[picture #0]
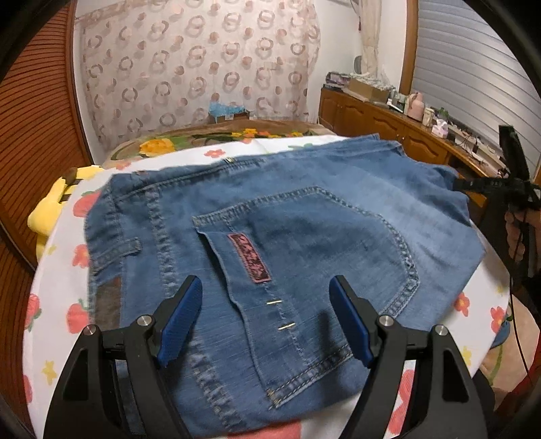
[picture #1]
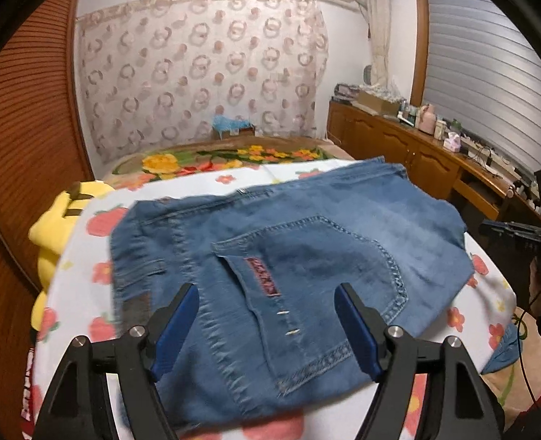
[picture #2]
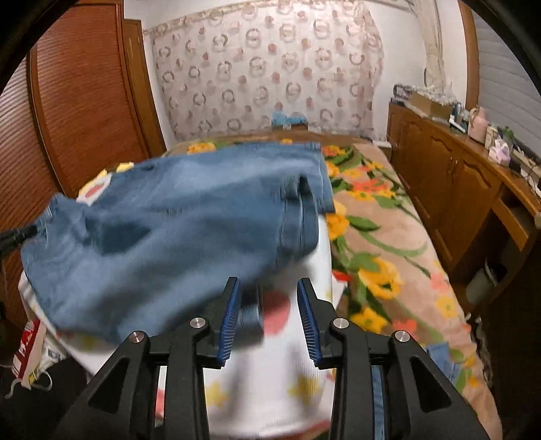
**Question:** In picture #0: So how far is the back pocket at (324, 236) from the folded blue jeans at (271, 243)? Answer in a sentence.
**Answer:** The actual distance between the back pocket at (324, 236) and the folded blue jeans at (271, 243) is close to 1.7 inches.

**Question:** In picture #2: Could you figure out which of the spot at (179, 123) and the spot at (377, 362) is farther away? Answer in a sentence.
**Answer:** Of the spot at (179, 123) and the spot at (377, 362), the more distant from the viewpoint is the spot at (179, 123).

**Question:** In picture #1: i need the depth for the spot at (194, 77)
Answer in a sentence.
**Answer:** The distance from the camera to the spot at (194, 77) comes out to 61.0 inches.

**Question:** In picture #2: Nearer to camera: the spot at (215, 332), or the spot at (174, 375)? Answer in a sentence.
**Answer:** Of the spot at (215, 332) and the spot at (174, 375), nearest the camera position is the spot at (174, 375).

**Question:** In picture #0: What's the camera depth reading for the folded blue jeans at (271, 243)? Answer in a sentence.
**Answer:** From where the picture was taken, the folded blue jeans at (271, 243) are about 6.6 inches away.

